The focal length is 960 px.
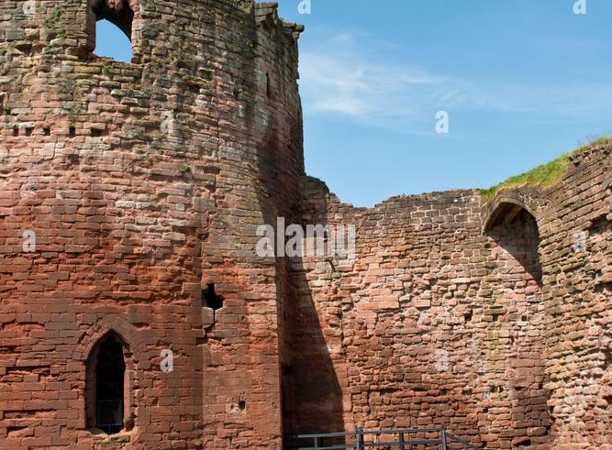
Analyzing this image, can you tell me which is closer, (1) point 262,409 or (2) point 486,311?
(1) point 262,409

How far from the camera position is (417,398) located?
848 inches

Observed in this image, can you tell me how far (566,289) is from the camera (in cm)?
2008

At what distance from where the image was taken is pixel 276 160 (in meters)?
20.9

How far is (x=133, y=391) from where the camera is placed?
17.2 m

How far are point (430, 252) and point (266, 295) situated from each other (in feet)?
17.6

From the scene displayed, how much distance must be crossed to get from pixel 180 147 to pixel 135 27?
8.28 feet

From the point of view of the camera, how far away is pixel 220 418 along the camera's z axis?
17.6 metres

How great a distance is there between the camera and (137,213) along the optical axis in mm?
18125

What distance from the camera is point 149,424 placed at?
1706 cm

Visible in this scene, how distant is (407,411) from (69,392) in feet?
26.3

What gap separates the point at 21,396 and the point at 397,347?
8.77m

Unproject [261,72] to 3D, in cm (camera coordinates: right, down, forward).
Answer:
(-96, -323, 2077)

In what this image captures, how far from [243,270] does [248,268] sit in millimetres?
128

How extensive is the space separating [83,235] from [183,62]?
4.15 m

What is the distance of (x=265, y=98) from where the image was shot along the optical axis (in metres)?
20.8

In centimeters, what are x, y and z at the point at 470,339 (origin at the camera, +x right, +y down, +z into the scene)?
(375, 262, 2191)

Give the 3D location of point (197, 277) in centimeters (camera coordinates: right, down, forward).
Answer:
(-206, 100, 1832)

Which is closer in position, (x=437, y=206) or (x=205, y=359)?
(x=205, y=359)

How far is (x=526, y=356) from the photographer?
70.6ft
